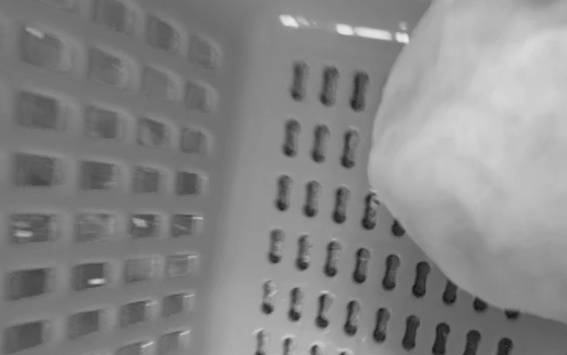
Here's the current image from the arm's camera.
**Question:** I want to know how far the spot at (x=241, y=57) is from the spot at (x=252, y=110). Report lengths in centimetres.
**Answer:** 1.4 cm

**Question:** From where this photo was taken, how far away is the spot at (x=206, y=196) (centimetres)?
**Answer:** 14.9 cm

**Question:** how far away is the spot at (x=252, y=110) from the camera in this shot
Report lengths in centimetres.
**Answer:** 15.5 cm

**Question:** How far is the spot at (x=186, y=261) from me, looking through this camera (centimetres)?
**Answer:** 15.0 cm

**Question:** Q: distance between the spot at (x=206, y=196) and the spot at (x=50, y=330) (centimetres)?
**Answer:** 5.2 cm

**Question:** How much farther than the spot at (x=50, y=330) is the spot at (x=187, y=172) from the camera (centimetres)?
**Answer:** 2.8 cm

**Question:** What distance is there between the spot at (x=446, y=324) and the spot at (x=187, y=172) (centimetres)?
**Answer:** 8.3 cm

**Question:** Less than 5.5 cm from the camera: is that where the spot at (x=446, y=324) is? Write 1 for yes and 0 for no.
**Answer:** 0

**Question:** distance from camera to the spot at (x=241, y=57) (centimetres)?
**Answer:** 15.1 cm

